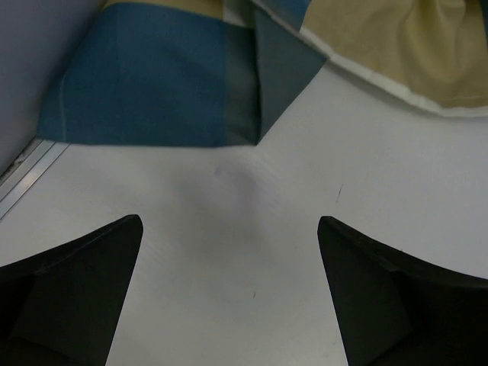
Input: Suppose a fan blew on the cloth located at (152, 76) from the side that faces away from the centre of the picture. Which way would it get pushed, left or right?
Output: Right.
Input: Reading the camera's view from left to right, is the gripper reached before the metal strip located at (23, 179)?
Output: No.
